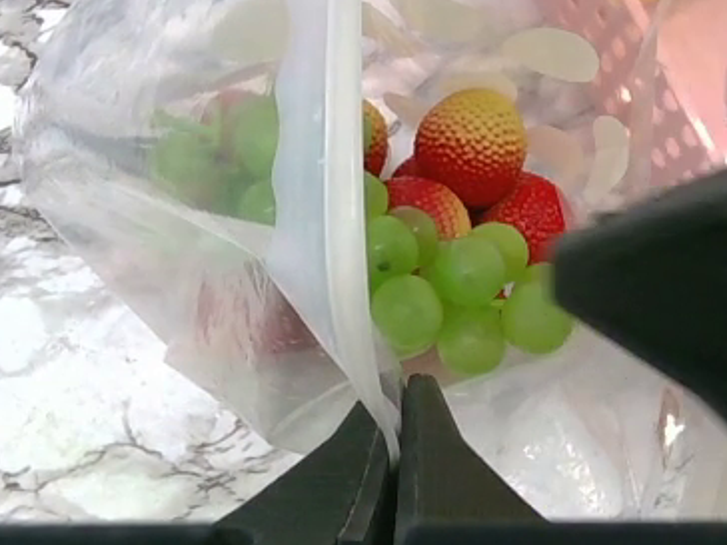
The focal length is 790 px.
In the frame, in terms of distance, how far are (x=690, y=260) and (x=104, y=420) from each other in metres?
0.279

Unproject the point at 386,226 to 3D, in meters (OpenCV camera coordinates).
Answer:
(0.007, -0.012, 0.212)

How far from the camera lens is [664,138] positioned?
0.957 ft

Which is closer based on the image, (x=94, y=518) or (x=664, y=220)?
(x=664, y=220)

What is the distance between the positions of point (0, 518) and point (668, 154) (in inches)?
11.66

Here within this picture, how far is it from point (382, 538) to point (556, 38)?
0.311 metres

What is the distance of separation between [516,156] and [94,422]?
0.198 meters

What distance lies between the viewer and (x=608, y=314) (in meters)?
0.111

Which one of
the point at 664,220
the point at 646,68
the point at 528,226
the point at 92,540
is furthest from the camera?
the point at 646,68

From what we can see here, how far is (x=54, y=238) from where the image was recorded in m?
0.333

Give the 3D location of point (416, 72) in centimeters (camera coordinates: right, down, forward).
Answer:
(2.4, -8.8, 34.7)

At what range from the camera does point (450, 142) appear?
0.255 meters

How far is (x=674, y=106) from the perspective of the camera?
0.901 ft

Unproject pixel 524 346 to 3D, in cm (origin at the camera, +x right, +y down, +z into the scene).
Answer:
(4.2, 1.9, 20.1)

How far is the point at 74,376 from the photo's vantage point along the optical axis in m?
0.326

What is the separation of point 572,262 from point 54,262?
0.884ft

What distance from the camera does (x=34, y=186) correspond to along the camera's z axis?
335mm

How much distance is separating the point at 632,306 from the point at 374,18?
272mm

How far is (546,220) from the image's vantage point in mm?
260

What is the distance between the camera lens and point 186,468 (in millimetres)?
323

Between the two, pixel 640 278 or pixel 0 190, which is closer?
pixel 640 278

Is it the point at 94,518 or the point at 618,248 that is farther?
the point at 94,518

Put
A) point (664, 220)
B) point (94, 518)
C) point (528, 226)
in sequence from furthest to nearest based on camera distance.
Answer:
point (94, 518)
point (528, 226)
point (664, 220)
